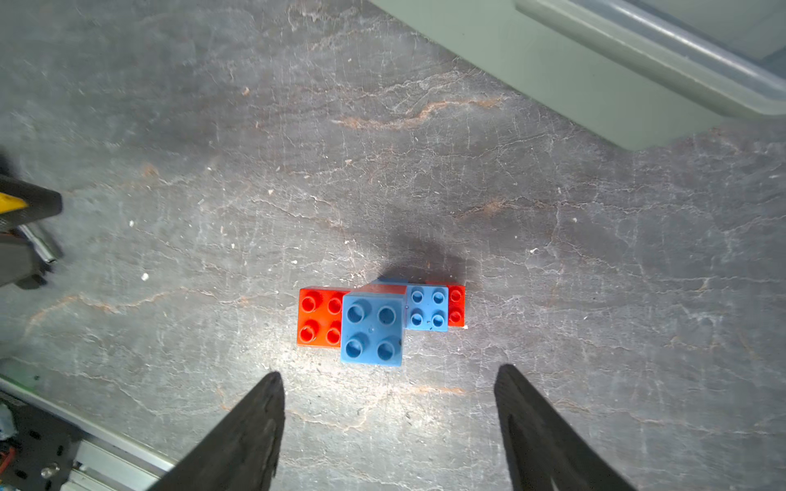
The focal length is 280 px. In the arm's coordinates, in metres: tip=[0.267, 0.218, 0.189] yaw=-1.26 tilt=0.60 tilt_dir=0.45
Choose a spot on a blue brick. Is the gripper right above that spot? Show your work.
Blue brick: pixel (372, 316)
Going straight down, the gripper lands at: (396, 358)
Error right in the picture ~ -0.013 m
Error up in the picture ~ 0.020 m
Picture right, in the arm's axes = (cos(yaw), sin(yaw)) = (cos(-1.26), sin(-1.26)) = (0.306, -0.952)
Picture up, in the arm's axes = (-sin(yaw), cos(yaw)) = (0.952, 0.306)
Move = error right * picture right + error up * picture up = -0.013 * (0.306, -0.952) + 0.020 * (0.952, 0.306) = (0.015, 0.018) m
New position = tip + move = (0.267, 0.218) + (0.015, 0.018) = (0.282, 0.236) m
Length of the move = sqrt(0.015**2 + 0.018**2) = 0.023 m
Lined up (within 0.02 m)? 0.023 >= 0.02, so no
